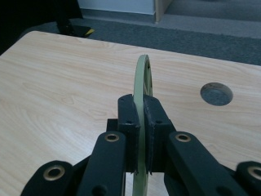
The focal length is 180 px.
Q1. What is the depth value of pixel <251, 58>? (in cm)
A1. I'd say 114.9 cm.

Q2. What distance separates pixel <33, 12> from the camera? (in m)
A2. The depth is 1.318 m.

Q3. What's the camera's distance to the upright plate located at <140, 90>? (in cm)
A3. Around 10.8 cm.

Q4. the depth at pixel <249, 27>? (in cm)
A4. Roughly 133.3 cm.

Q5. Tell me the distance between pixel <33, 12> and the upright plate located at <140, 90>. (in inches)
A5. Somewhere around 61.8 in.

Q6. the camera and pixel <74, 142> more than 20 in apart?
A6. no

